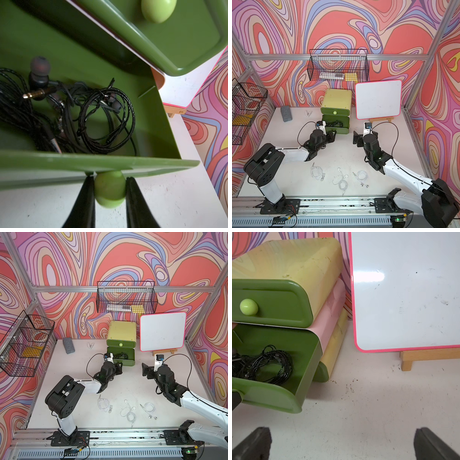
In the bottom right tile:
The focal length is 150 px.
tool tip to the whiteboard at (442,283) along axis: 0.265 m
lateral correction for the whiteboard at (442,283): Right
